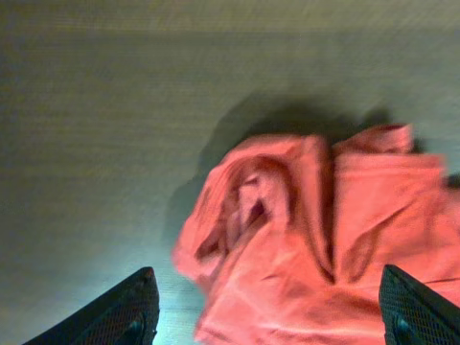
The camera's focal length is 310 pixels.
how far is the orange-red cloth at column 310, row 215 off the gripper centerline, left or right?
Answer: Right: 0.030 metres
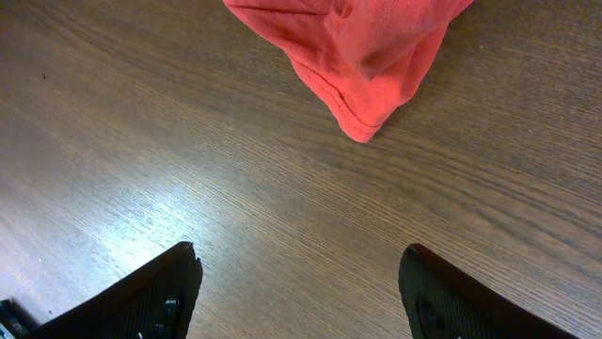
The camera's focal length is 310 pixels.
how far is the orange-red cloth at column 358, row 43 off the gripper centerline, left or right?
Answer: Right: 0.033 metres
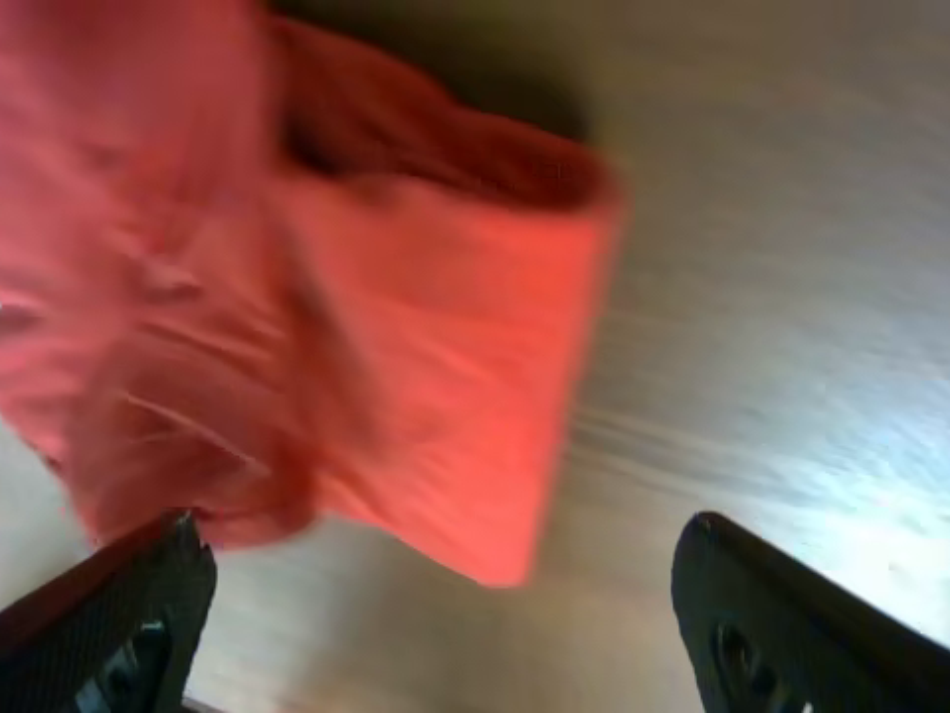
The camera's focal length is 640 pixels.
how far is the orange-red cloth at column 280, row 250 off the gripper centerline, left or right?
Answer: Left: 0.045 metres
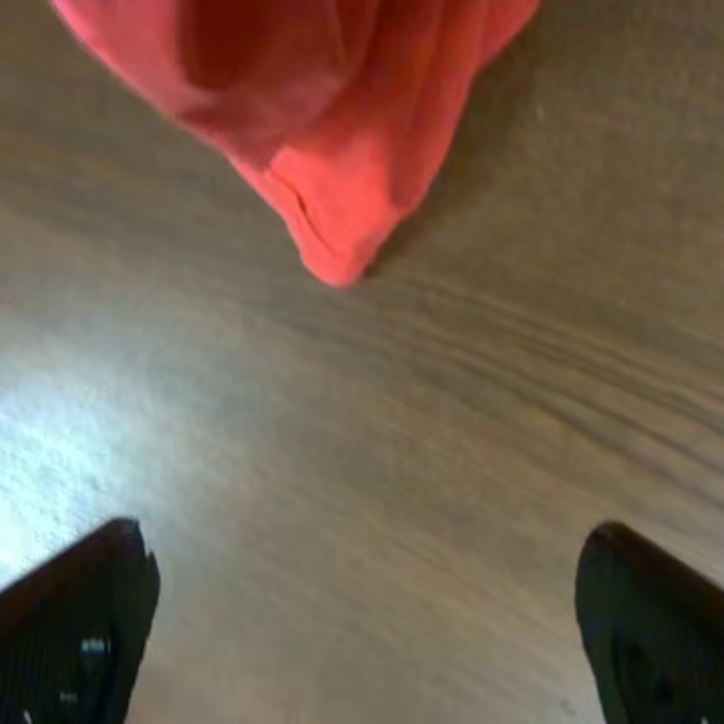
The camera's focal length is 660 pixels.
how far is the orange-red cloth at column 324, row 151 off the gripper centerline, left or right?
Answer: Left: 0.014 metres
